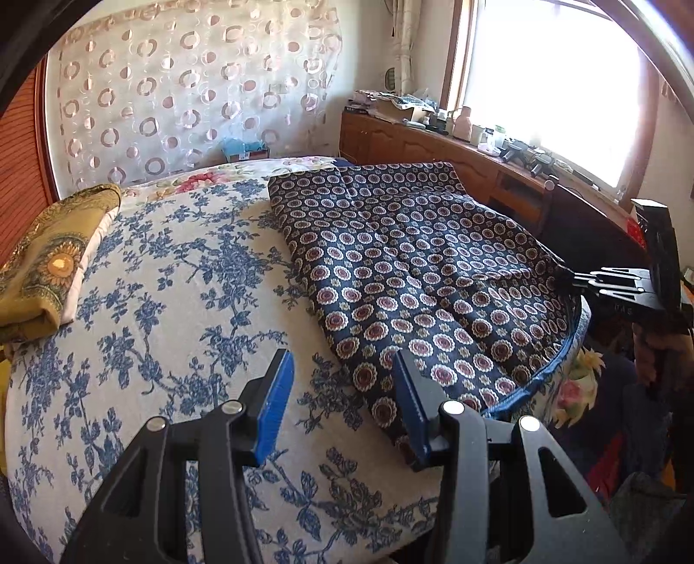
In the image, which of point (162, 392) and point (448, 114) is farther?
point (448, 114)

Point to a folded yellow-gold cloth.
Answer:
[48, 269]

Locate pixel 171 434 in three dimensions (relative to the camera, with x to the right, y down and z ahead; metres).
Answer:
(-0.054, 0.046, 0.062)

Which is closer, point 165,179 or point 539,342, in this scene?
point 539,342

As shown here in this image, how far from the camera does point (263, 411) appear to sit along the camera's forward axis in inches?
2.98

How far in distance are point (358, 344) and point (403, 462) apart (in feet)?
0.256

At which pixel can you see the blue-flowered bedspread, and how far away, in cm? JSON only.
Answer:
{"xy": [165, 278], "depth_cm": 21.1}

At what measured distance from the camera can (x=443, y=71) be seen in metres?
1.380

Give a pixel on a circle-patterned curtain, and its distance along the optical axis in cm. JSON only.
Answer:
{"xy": [187, 100], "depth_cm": 126.7}

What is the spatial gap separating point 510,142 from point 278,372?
1697 mm

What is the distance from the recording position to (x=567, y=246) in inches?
21.70

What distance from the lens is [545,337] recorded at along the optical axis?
17.0 centimetres

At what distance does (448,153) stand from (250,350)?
5.019 ft

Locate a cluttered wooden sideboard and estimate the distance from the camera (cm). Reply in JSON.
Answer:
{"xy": [434, 143], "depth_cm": 134.4}

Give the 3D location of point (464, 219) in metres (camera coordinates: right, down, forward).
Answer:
(0.149, -0.085, 0.299)

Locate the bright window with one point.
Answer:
(555, 83)

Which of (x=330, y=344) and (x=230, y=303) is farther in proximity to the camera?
(x=230, y=303)

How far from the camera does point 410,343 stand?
0.160 m

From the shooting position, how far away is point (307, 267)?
224 mm

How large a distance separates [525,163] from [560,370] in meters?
1.427

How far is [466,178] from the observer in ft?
4.108

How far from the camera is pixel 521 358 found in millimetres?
153
